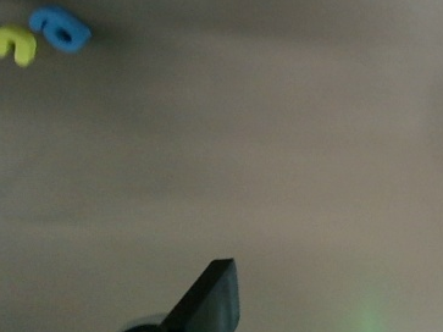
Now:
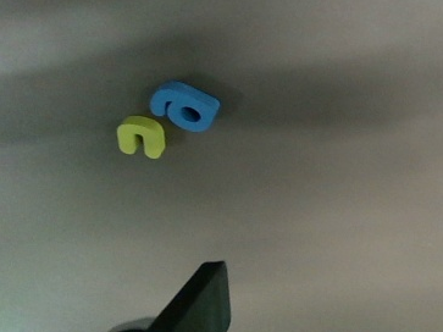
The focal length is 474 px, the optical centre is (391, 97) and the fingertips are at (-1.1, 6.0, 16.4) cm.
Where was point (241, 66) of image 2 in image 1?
[118, 5]
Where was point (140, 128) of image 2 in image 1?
[16, 36]
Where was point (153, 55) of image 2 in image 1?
out of view
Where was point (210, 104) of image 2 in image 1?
[82, 31]
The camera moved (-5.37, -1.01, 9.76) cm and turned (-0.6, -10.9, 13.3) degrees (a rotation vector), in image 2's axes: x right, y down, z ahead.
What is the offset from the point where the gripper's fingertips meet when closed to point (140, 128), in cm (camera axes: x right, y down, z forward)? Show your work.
Match in image 1: (16, 36)
Lens distortion: small
Without the rotation = (16, 36) rotated by (0.6, 10.9, -13.3) degrees = (140, 106)
Disparity in y = 106 - 128 = -22 px
Pixels from centre = 106 - 97 = 9 px
Depth = (focal length × move down - pixels from centre × move ahead) / disparity = (474 × (-1.01) - 9 × 9.76) / (-22) = (-478.74 - 87.84) / (-22) = -566.58 / (-22) = 25.8 cm
Right of the camera = (x - centre x) × depth / focal length = (140 - 391) × 25.8 / 474 = -13.7 cm
Down from the camera = (y - centre y) × depth / focal length = (128 - 97) × 25.8 / 474 = 1.7 cm
Offset = (right, down, depth) - fingertips = (-13.7, 1.7, 25.8) - (-1.1, 6.0, 16.4) = (-12.6, -4.3, 9.4) cm
Between the fingers? no
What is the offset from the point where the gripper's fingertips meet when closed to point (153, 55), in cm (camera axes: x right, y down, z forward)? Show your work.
Match in image 1: out of view, so can't triangulate
Depth by eye ≈ 24.3 cm
Right of the camera = (x - centre x) × depth / focal length = (153 - 391) × 24.3 / 474 = -12.2 cm
Down from the camera = (y - centre y) × depth / focal length = (55 - 97) × 24.3 / 474 = -2.2 cm
Offset = (right, down, depth) - fingertips = (-12.2, -2.2, 24.3) - (-1.1, 6.0, 16.4) = (-11.1, -8.2, 7.9) cm
Between the fingers? no
